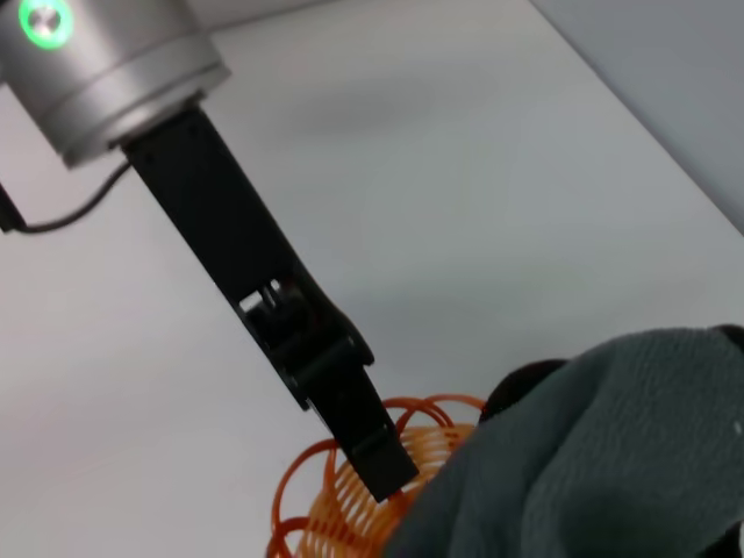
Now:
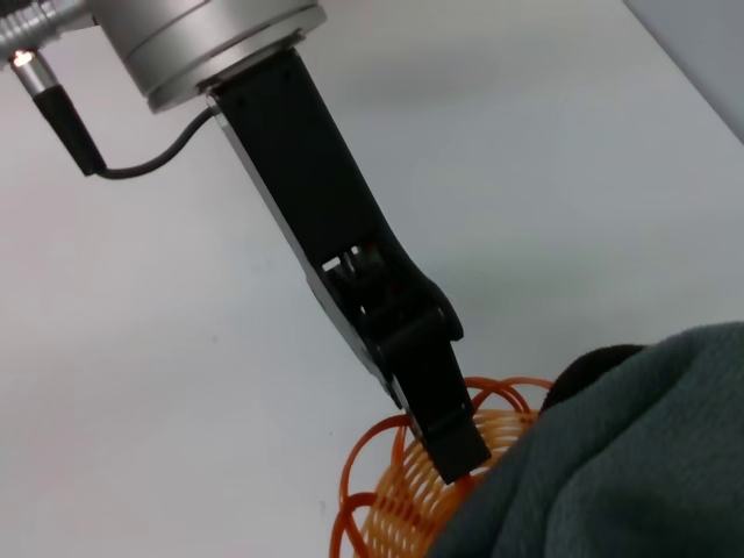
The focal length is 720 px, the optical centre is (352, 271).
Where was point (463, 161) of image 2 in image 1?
[405, 181]
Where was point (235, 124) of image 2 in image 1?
[145, 178]
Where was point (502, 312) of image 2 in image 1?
[446, 327]
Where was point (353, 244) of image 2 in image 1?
[271, 280]
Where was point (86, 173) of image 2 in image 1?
[5, 230]
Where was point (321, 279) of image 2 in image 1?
[239, 316]
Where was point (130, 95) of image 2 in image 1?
hidden
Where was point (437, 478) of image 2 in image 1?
[370, 497]
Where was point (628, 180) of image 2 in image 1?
[563, 192]
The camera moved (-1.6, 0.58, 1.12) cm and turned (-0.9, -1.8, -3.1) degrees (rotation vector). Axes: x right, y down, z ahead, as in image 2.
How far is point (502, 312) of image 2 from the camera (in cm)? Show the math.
In image 1: (446, 327)
Lens distortion: small
Corrected for the turn = (446, 327) rotated by (0.9, 1.8, 3.1) degrees = (466, 321)
Disparity in x = 466 - 502 = -36 px
Pixels from centre = 466 - 352 = 114 px
Depth = (focal length · move right - pixels from centre · move ahead) / disparity = (720 · (-1.6) - 114 · 1.12) / (-36) = (-1152 - 127.68) / (-36) = -1279.68 / (-36) = 35.5 cm
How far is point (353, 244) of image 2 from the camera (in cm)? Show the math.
In image 1: (271, 280)
Lens distortion: small
Corrected for the turn = (271, 280) rotated by (0.9, 1.8, 3.1) degrees = (294, 265)
Disparity in x = 294 - 353 = -59 px
Pixels from centre = 294 - 352 = -58 px
Depth = (focal length · move right - pixels from centre · move ahead) / disparity = (720 · (-1.6) - (-58) · 1.12) / (-59) = (-1152 - (-64.96)) / (-59) = -1087.04 / (-59) = 18.4 cm
